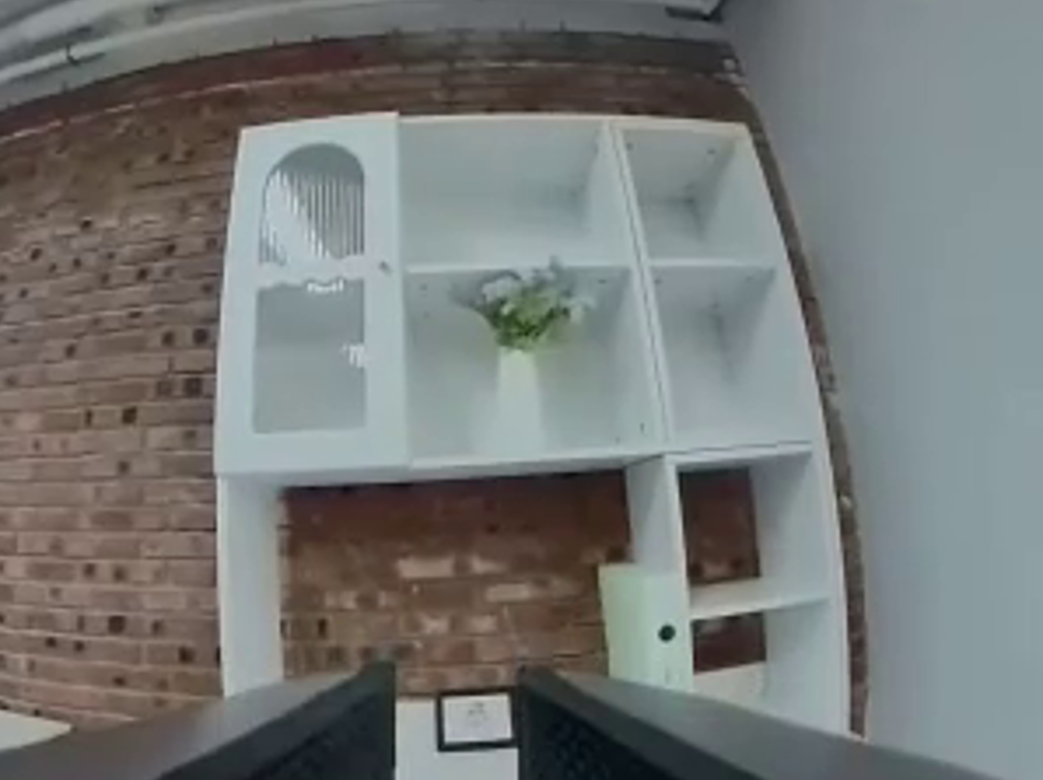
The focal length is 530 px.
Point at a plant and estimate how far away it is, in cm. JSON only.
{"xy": [530, 302], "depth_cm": 84.4}
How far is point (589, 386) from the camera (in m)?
1.081
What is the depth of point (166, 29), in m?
1.246
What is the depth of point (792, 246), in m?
1.249
